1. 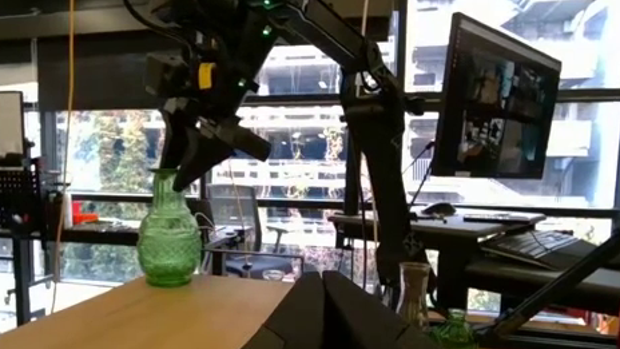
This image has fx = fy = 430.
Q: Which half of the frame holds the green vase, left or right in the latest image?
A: left
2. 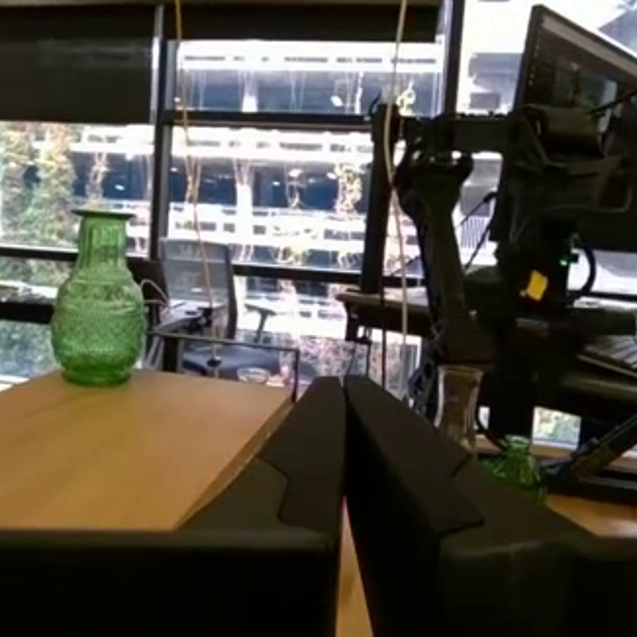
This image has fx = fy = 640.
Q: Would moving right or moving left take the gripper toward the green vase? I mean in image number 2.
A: left
